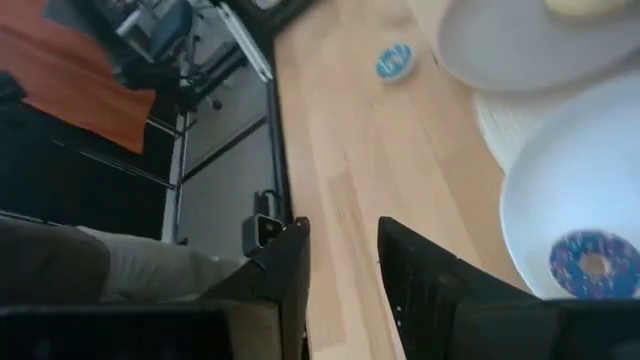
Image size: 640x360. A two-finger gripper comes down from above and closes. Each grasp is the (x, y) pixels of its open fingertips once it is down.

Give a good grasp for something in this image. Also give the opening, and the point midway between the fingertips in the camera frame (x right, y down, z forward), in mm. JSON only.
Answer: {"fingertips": [[375, 84], [421, 47]], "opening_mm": 68, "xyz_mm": [97, -137, 396]}

